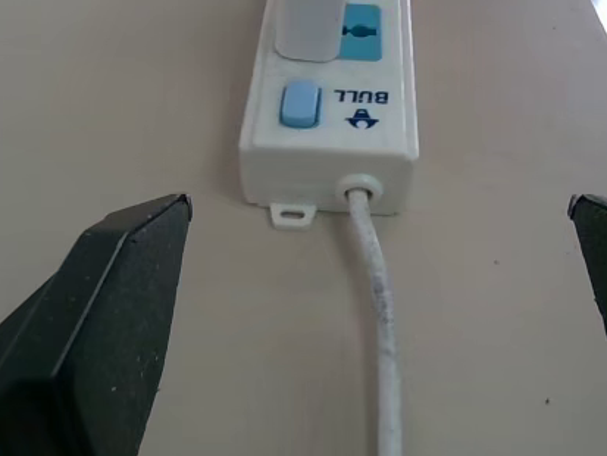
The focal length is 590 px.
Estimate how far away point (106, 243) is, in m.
0.074
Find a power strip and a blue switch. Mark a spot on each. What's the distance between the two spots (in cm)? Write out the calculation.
Power strip: at (331, 127), depth ~ 18.9 cm
Blue switch: at (302, 93), depth ~ 19.4 cm
Offset in the image plane ~ 1.5 cm
Depth offset = 19.4 - 18.9 = 0.5 cm
Distance = sqrt(offset in the image plane**2 + depth offset**2) = sqrt(1.5**2 + 0.5**2) = 1.6 cm
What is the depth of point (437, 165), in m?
0.228
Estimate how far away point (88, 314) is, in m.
0.064
